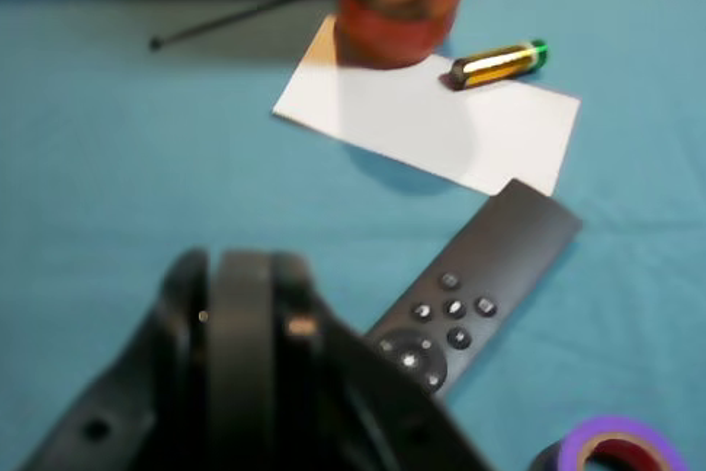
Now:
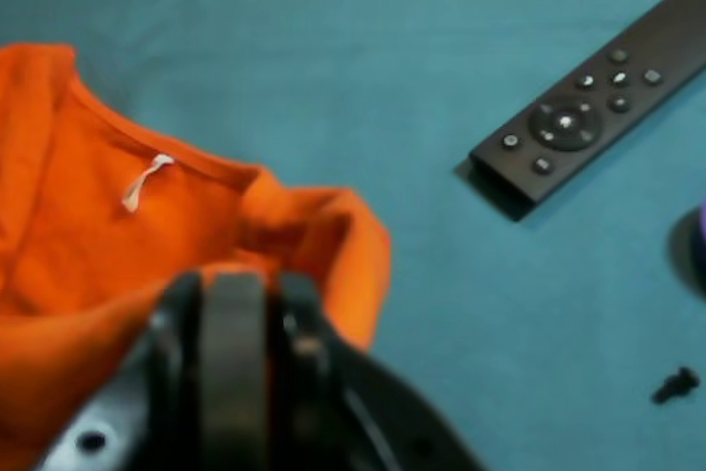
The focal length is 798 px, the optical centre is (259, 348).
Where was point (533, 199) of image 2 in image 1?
hidden
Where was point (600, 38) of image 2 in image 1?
[424, 253]
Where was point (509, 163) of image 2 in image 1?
hidden
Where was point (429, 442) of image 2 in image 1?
on the gripper
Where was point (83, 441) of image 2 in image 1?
on the gripper
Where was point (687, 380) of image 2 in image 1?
out of view
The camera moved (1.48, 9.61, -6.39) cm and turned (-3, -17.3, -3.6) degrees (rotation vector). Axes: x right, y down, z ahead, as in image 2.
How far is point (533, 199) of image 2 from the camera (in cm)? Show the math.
Match in image 1: hidden, so can't triangulate
Depth ≈ 34.2 cm
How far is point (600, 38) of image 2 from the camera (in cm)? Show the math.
Match in image 1: (424, 253)
Lens distortion: small
With the camera's turn undone = (424, 253) rotated by (3, 17.3, 3.6) degrees = (712, 216)
Shift in y = 216 - 38 = 178 px
Pixels from centre = 216 - 348 = -132 px
Depth = (focal length * move down - pixels from centre * move ahead) / shift = (798 * 9.61 - (-132) * (-6.39)) / 178 = (7668.78 - 843.48) / 178 = 6825.3 / 178 = 38.3 cm
